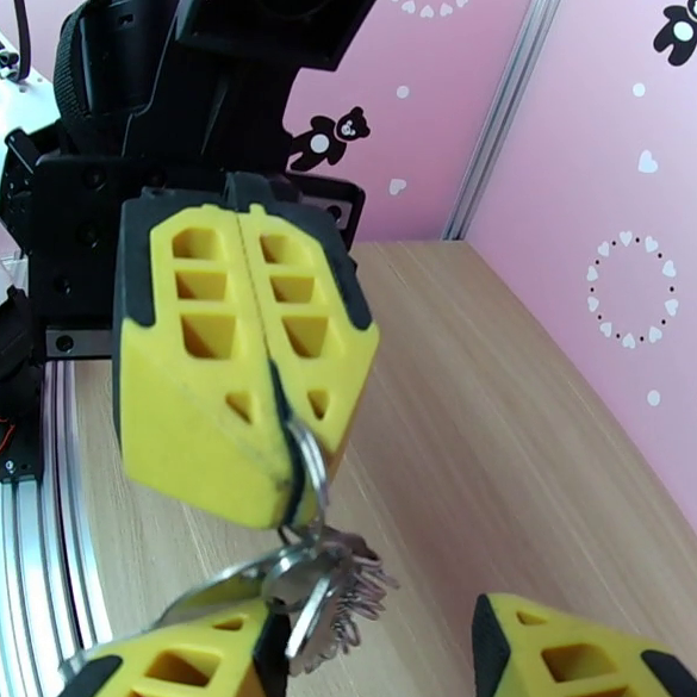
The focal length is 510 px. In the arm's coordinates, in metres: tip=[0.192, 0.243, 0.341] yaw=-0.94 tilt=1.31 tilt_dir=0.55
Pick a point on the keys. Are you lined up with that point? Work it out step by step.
Keys: pixel (329, 591)
Where the gripper would land, going straight down: below the image
Gap right in the image ≈ -0.015 m
Gap up in the image ≈ 0.002 m
Image right, in the arm's axes = (cos(yaw), sin(yaw)) = (cos(-0.94), sin(-0.94)) = (0.590, -0.808)
Image up, in the arm's axes = (-sin(yaw), cos(yaw)) = (0.808, 0.590)
Move = gap right × image right + gap up × image up = -0.015 × (0.590, -0.808) + 0.002 × (0.808, 0.590) = (-0.007, 0.013) m
New position = tip + move = (0.192, 0.243) + (-0.007, 0.013) = (0.185, 0.256) m
Distance to move = √((-0.007)² + 0.013²) = 0.015 m
Lined up (within 0.02 m)? 0.015 < 0.02, so yes
